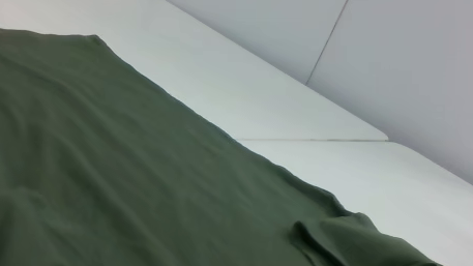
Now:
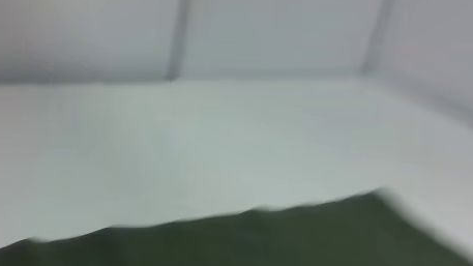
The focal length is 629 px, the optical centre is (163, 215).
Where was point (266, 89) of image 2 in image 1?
out of view
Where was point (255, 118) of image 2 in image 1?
out of view
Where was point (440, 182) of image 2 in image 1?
[220, 71]
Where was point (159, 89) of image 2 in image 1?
out of view
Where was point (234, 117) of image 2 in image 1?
out of view
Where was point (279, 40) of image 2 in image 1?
out of view
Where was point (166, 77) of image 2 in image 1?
out of view
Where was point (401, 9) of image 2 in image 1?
out of view
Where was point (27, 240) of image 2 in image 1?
out of view
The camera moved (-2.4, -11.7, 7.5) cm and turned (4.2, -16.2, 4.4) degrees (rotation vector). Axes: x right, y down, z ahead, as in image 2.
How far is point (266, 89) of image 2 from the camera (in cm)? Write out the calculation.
Match in image 1: out of view, so can't triangulate
Estimated depth ~ 104.9 cm
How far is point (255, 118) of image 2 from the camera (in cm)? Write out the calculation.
Match in image 1: out of view, so can't triangulate
Estimated depth ~ 91.0 cm
